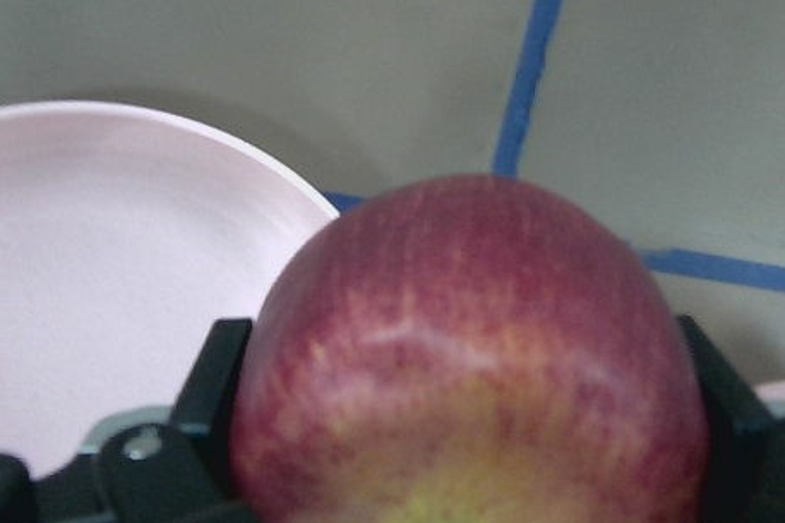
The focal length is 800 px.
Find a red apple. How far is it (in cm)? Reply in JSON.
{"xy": [468, 390], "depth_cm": 10.5}
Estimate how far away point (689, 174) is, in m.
0.293
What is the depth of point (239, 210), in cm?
25.3
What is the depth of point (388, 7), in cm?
26.3
